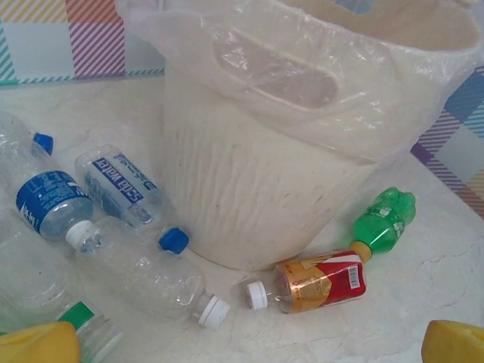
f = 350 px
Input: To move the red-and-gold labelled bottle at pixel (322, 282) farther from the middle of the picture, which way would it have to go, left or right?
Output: Right
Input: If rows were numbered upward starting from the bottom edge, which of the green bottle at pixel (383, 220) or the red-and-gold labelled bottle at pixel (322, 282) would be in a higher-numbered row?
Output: The green bottle
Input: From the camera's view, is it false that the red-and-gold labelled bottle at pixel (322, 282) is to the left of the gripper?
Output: Yes
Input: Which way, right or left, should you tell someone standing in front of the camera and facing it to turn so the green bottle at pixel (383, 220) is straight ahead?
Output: Left
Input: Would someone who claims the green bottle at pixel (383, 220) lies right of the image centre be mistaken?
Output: No
